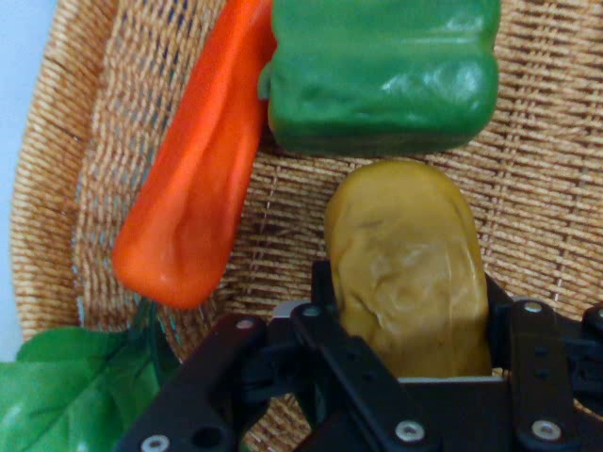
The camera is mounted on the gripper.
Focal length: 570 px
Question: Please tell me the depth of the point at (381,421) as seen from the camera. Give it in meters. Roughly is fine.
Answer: roughly 0.10 m

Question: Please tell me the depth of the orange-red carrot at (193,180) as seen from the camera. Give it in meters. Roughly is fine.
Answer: roughly 0.21 m

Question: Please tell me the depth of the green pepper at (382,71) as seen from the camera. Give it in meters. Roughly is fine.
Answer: roughly 0.19 m

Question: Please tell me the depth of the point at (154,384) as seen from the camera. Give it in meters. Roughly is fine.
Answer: roughly 0.22 m

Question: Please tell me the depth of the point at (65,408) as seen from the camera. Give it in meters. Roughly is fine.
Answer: roughly 0.19 m

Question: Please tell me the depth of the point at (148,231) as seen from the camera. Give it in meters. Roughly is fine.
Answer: roughly 0.20 m

